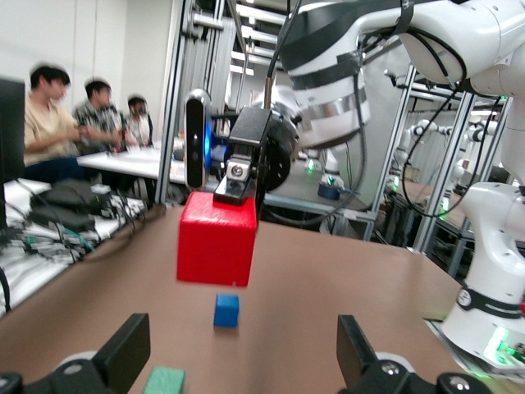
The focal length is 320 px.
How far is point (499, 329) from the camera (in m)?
0.70
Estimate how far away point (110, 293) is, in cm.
72.9
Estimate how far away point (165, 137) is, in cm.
139.8
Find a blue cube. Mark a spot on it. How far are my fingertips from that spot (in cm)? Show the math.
Where the fingertips would meet: at (245, 320), depth ≈ 16.4 cm
Blue cube: at (226, 303), depth ≈ 69.6 cm
Ahead = object depth - fingertip depth = 69.6 - 16.4 = 53.2 cm
Right of the fingertips ≈ -7.3 cm
Down from the fingertips ≈ 16.3 cm
Total distance = sqrt(ahead^2 + right^2 + down^2) = sqrt(53.2^2 + (-7.3)^2 + 16.3^2) = 56.1 cm
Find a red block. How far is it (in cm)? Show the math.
Pixel: (217, 231)
Edge pixels: (179, 235), (253, 243)
Apparent size = sqrt((253 - 179)^2 + (243 - 235)^2) = 74 px
Real size ≈ 7.2 cm
Depth = focal length * real size / apparent size = 320 * 7.2 / 74 = 31.1 cm
